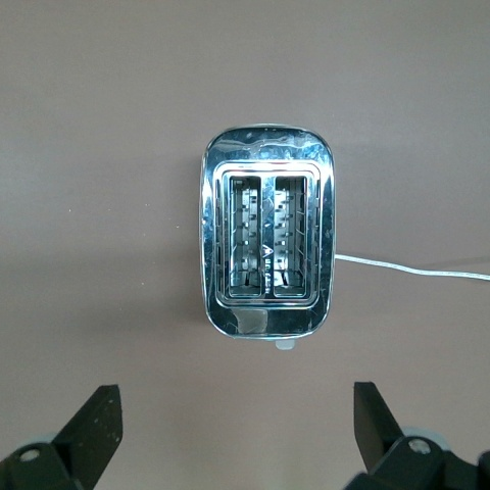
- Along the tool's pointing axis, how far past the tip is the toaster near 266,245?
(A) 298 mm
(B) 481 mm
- (A) 298 mm
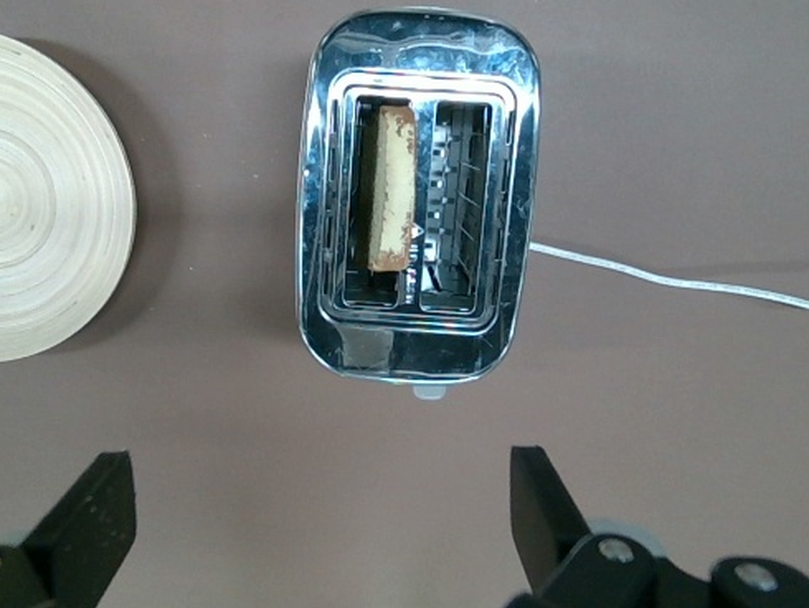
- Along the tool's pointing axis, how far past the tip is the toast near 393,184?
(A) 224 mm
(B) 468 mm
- (A) 224 mm
